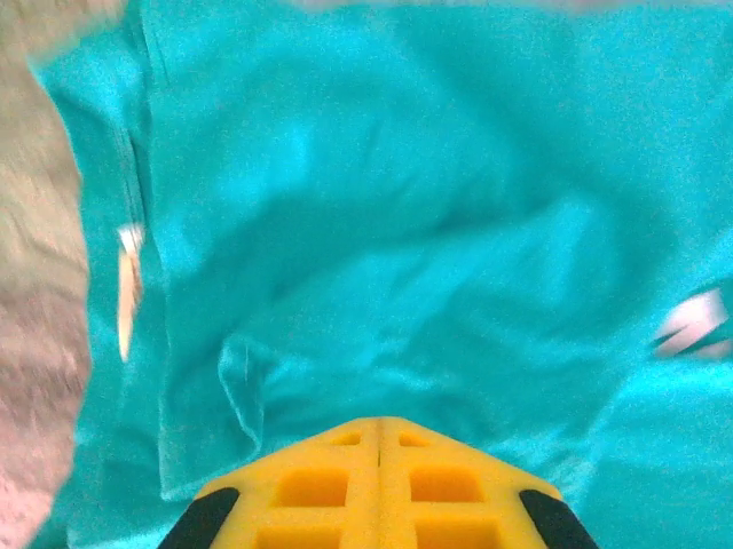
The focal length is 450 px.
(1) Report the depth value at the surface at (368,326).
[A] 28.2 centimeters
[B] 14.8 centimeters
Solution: [B]
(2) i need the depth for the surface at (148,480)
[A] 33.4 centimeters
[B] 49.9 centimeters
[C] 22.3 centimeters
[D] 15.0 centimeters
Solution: [D]
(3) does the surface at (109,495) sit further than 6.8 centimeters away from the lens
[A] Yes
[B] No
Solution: [A]
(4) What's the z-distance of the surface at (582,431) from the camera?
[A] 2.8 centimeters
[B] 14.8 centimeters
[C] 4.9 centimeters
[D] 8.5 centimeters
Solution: [B]
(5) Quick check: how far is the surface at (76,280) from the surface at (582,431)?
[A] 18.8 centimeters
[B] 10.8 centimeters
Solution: [A]
